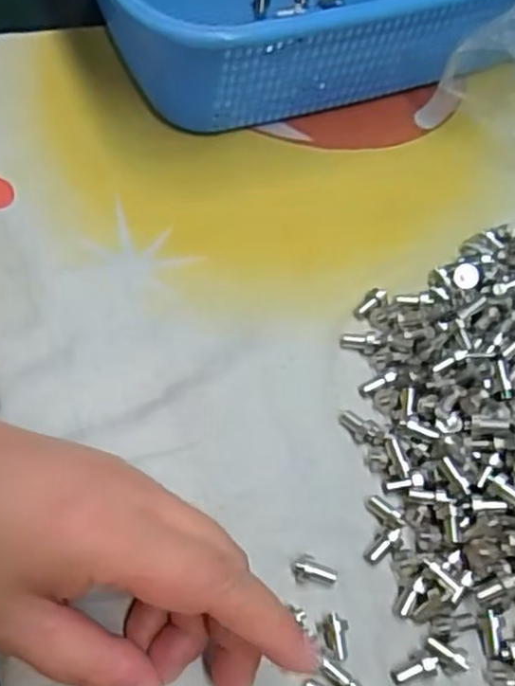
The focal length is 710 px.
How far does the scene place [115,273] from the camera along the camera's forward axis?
1.071ft

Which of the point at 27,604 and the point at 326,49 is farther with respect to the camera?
the point at 326,49

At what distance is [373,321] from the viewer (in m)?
0.33

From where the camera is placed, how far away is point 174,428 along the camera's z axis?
0.928 ft

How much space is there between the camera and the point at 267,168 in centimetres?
36.7

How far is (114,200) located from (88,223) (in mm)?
19

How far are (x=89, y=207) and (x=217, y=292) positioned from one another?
0.265 feet

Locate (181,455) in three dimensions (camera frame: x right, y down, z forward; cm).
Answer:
(-3.1, 4.6, 27.8)

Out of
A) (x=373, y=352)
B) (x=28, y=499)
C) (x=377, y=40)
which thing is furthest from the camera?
(x=377, y=40)

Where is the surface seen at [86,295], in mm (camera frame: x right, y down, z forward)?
(-79, -21, 318)

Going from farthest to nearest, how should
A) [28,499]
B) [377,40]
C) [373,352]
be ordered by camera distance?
[377,40] > [373,352] > [28,499]

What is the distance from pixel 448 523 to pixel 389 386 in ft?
0.20

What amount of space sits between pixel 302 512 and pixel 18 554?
0.403 ft

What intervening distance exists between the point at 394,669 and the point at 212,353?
0.14 metres

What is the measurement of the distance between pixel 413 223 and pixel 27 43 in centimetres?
23.7

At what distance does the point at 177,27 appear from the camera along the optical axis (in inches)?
12.09

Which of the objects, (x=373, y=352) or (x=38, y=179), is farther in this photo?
(x=38, y=179)

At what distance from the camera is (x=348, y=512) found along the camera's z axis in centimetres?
27.9

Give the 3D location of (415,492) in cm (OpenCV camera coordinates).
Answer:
(5.9, 5.8, 27.8)

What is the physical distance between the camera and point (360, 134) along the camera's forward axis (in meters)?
0.39

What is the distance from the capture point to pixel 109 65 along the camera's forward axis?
40.9cm

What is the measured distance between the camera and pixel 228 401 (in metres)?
0.29
